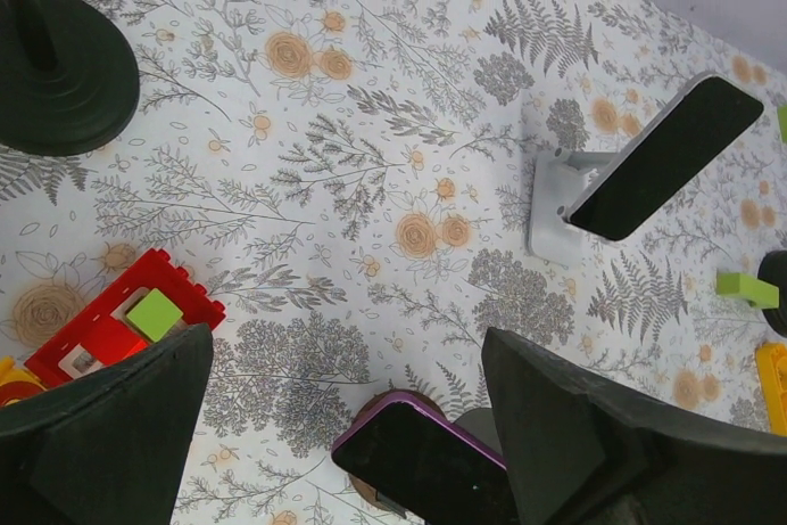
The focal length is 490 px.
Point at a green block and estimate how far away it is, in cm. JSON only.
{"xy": [154, 313], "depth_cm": 30.6}
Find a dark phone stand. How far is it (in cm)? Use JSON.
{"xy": [475, 420], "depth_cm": 29.2}
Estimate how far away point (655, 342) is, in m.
0.522
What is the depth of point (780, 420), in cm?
57.3
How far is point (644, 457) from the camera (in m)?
0.068
